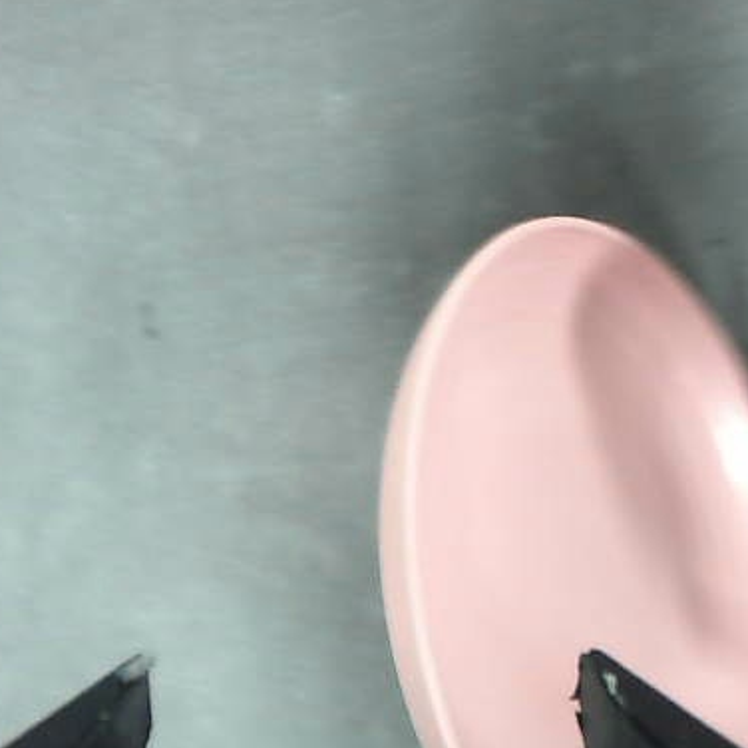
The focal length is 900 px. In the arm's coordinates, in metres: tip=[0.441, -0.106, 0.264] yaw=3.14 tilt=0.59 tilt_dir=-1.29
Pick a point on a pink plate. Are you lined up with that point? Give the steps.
Pink plate: at (587, 496)
Where the gripper would land: (441, 673)
Gap right in the image ≈ 0.039 m
Gap up in the image ≈ 0.053 m
Image right, in the arm's axes = (cos(yaw), sin(yaw)) = (cos(3.14), sin(3.14)) = (-1.000, 0.002)
Image up, in the arm's axes = (-sin(yaw), cos(yaw)) = (-0.002, -1.000)
Move = gap right × image right + gap up × image up = 0.039 × (-1.000, 0.002) + 0.053 × (-0.002, -1.000) = (-0.039, -0.053) m
New position = tip + move = (0.441, -0.106) + (-0.039, -0.053) = (0.402, -0.159) m
Distance to move = √((-0.039)² + (-0.053)²) = 0.066 m
Lined up (within 0.02 m)? 0.066 ≥ 0.02, so no
